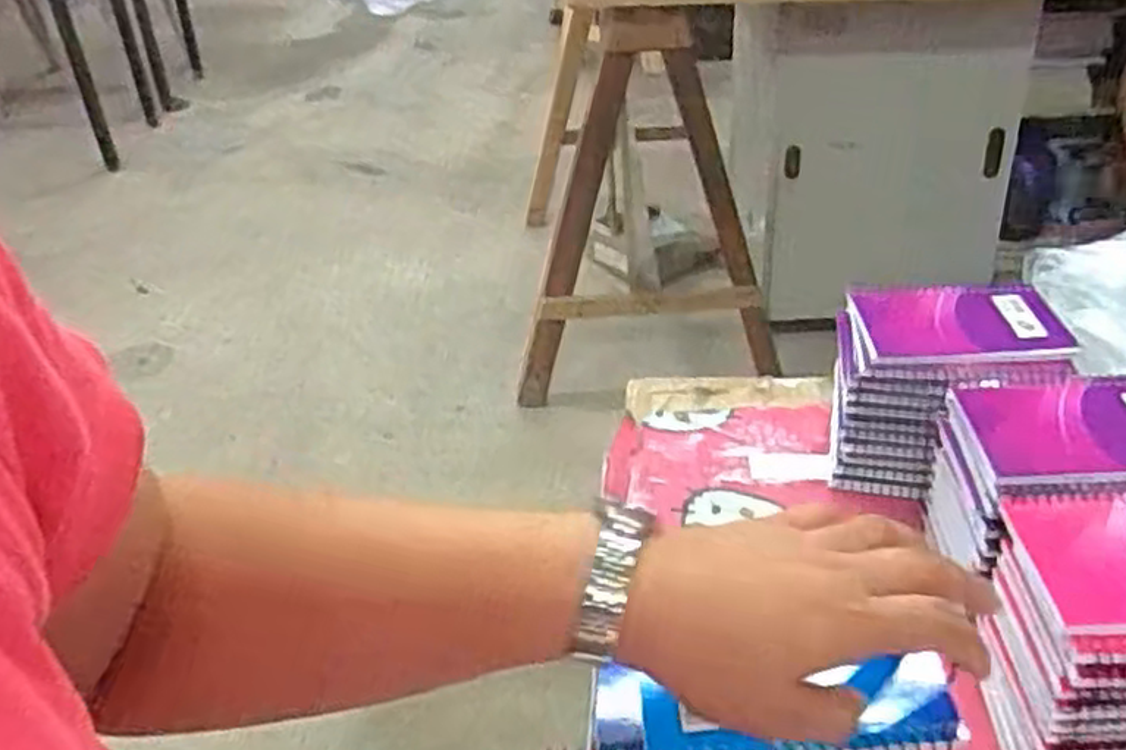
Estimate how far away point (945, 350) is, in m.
0.618
